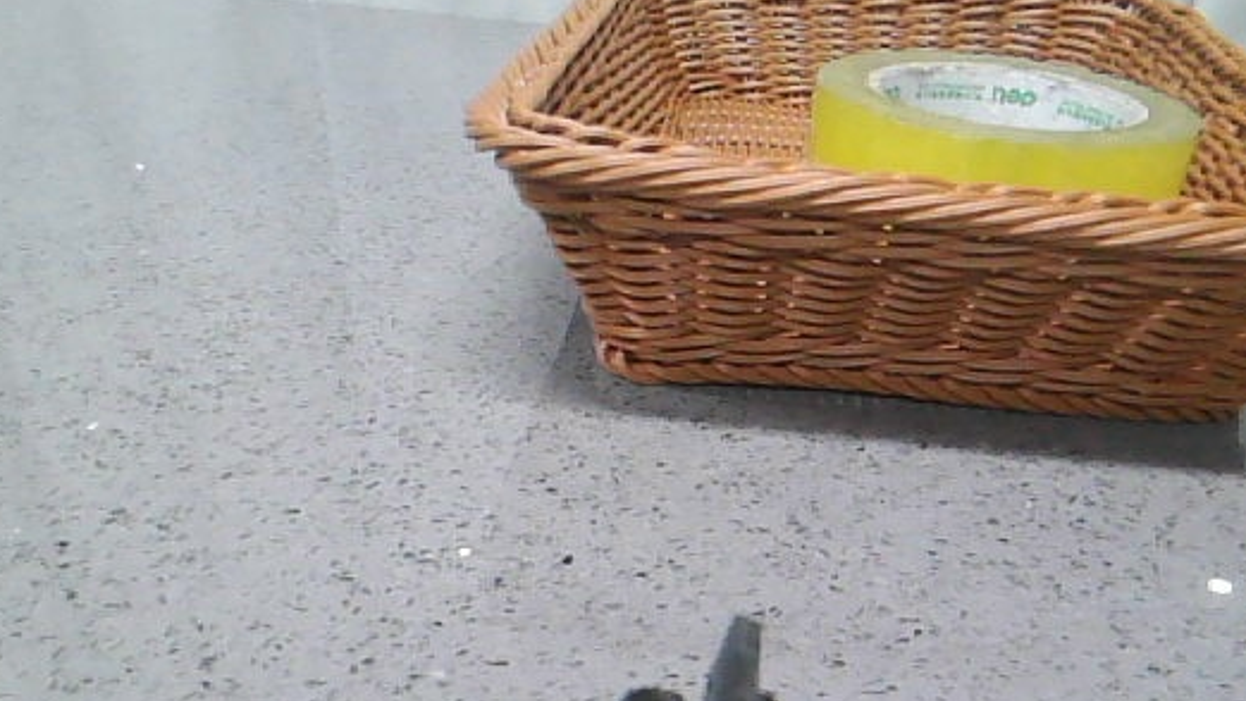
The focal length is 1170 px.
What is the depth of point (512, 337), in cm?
32.9
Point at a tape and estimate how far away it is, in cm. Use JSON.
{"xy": [977, 98], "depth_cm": 38.0}
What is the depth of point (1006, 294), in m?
0.272
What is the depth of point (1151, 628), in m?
0.236
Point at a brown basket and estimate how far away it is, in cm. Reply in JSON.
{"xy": [733, 263], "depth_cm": 27.1}
